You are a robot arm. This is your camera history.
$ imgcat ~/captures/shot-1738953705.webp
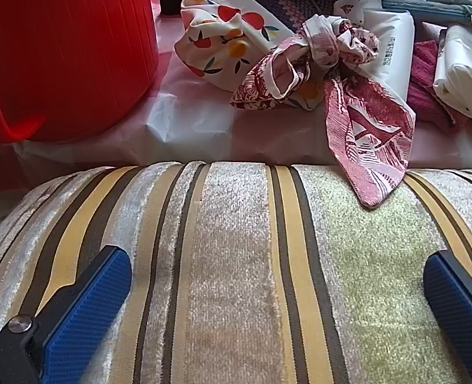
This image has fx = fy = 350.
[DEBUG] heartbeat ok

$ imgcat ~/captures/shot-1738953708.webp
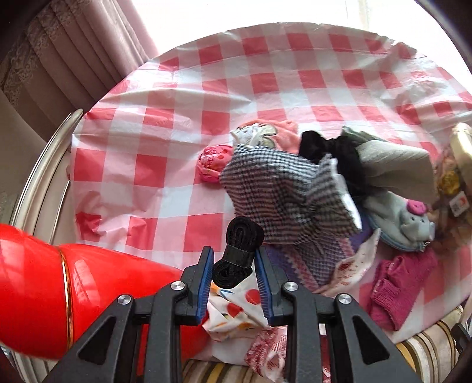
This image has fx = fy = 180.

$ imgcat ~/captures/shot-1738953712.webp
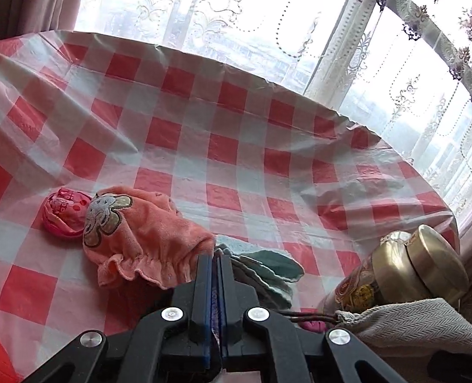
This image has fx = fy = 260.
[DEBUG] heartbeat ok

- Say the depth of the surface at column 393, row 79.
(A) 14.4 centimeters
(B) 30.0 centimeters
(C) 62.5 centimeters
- (C) 62.5 centimeters
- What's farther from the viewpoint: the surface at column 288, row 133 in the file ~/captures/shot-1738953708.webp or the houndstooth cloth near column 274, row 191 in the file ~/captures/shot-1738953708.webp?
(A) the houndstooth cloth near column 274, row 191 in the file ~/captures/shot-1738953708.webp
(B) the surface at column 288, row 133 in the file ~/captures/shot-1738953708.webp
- (B) the surface at column 288, row 133 in the file ~/captures/shot-1738953708.webp
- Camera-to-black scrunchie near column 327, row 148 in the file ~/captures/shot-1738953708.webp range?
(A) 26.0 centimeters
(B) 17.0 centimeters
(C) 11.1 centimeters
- (B) 17.0 centimeters
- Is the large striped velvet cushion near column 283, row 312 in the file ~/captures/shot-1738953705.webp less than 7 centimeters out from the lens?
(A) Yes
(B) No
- (B) No
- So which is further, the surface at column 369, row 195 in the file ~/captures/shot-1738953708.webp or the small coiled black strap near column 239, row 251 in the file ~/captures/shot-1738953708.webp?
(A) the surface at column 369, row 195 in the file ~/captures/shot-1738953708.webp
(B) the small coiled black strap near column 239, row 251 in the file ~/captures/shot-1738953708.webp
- (A) the surface at column 369, row 195 in the file ~/captures/shot-1738953708.webp
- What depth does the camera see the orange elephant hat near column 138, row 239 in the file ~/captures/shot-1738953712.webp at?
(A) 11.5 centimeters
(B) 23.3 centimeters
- (B) 23.3 centimeters
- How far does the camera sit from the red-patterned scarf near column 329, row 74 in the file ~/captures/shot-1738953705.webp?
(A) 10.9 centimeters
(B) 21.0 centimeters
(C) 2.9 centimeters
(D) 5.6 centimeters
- (B) 21.0 centimeters
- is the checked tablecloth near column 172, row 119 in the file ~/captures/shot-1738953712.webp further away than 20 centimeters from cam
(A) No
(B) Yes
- (B) Yes
